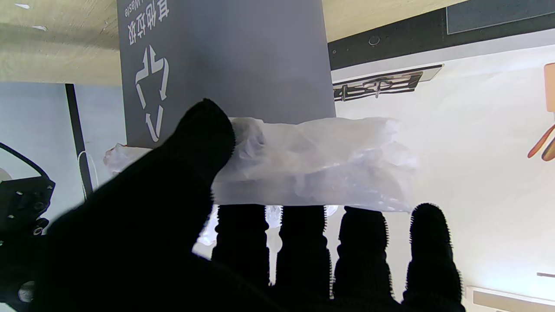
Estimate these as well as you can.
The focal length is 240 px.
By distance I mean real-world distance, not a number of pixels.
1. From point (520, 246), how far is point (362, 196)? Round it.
Estimated: 44 centimetres.
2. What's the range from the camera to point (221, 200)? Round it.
10 centimetres or so.
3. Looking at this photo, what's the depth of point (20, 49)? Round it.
I'd say 39 centimetres.
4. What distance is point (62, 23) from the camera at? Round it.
About 33 centimetres from the camera.
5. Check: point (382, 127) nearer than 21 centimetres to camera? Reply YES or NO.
YES
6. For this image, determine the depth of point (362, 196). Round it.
Point (362, 196) sits about 11 centimetres away.
